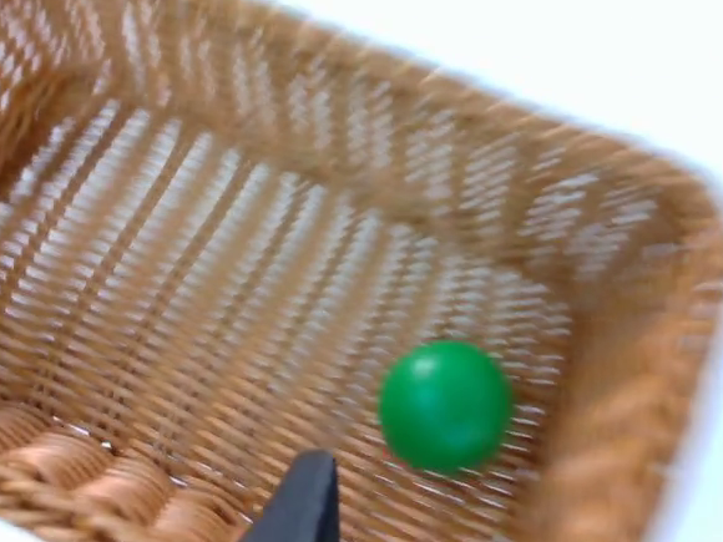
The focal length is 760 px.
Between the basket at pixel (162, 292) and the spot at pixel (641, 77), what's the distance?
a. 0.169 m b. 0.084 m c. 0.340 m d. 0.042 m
c. 0.340 m

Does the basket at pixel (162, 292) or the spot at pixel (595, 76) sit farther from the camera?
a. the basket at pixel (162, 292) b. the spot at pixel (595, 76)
b. the spot at pixel (595, 76)

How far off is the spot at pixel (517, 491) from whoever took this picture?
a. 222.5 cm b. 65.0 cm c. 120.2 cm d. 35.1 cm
d. 35.1 cm

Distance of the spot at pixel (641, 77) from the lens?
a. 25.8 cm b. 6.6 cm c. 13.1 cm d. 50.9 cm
d. 50.9 cm

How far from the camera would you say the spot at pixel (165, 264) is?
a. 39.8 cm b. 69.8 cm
a. 39.8 cm

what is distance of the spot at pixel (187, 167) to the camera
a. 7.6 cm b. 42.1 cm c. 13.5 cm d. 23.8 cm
b. 42.1 cm

